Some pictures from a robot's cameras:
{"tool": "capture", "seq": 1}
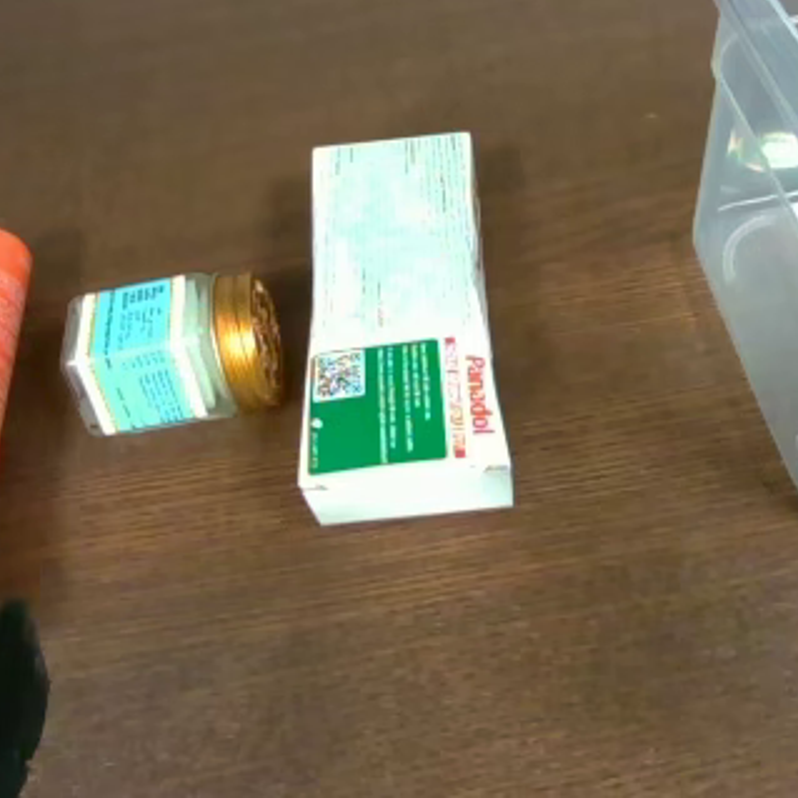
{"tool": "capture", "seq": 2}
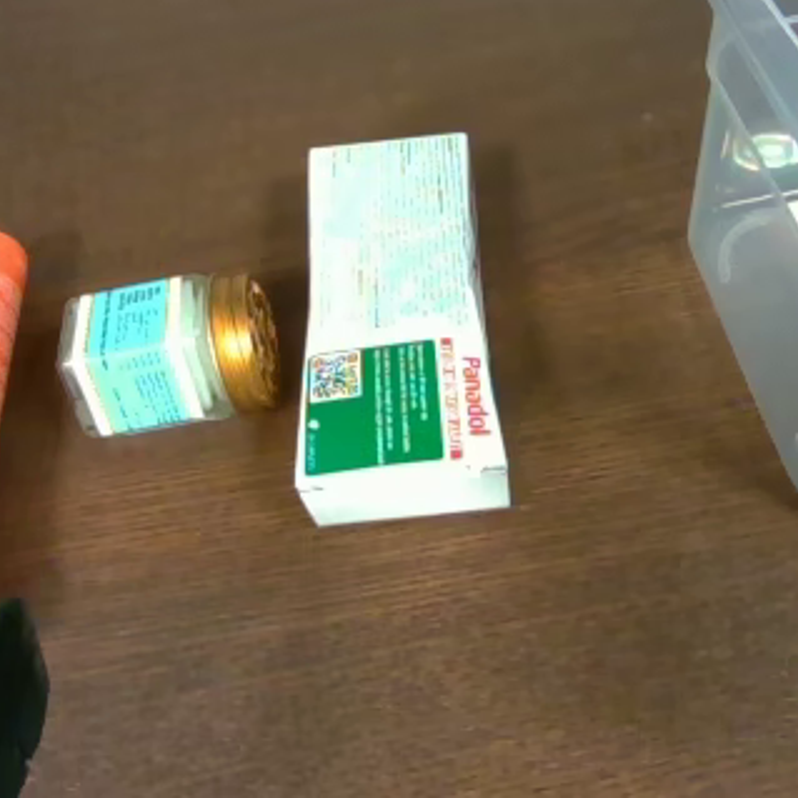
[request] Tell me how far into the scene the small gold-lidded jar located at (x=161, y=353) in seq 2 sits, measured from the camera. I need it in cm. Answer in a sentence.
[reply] The small gold-lidded jar located at (x=161, y=353) in seq 2 sits about 21.2 centimetres away.
